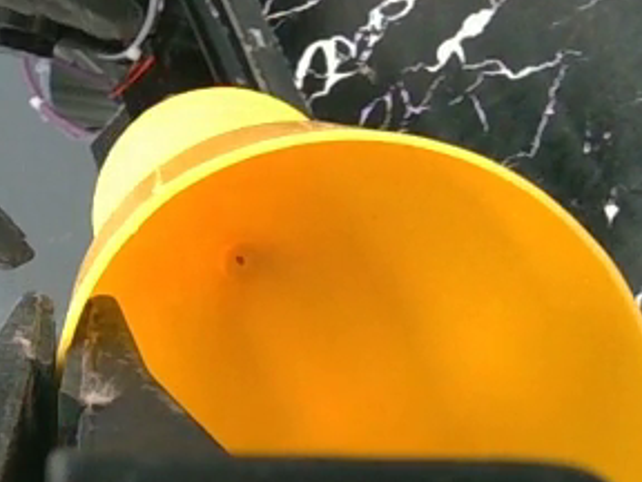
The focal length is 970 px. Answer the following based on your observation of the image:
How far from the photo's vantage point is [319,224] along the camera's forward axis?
20.2 centimetres

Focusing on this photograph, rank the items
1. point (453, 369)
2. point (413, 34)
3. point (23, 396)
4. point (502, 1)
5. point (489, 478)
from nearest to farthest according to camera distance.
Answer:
point (489, 478), point (23, 396), point (453, 369), point (502, 1), point (413, 34)

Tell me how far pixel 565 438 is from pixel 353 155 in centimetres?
5.8

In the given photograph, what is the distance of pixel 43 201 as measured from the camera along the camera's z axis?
62.0 cm

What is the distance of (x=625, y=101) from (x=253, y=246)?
0.217 metres

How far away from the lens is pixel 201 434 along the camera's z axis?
0.296 ft

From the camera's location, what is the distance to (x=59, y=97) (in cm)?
61.1

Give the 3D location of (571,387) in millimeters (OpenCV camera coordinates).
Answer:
(39, 23, 169)

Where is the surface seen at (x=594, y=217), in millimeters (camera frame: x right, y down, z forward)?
(98, -9, 388)

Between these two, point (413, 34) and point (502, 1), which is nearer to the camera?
point (502, 1)

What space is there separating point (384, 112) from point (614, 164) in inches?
4.24

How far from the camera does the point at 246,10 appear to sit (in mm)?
508

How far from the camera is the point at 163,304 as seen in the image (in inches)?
7.99

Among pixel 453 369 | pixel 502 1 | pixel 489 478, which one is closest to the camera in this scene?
pixel 489 478

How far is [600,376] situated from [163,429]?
0.306 ft

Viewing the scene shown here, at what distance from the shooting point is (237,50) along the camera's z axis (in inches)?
19.96

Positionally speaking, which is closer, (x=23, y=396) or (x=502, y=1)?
(x=23, y=396)

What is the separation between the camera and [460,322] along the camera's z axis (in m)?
0.188

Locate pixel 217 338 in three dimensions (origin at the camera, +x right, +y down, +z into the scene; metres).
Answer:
(-0.023, 0.021, 0.211)

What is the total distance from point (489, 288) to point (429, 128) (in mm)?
264

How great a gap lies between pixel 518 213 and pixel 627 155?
236 mm

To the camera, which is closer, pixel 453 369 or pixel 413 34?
pixel 453 369

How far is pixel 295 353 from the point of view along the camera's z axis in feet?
0.686
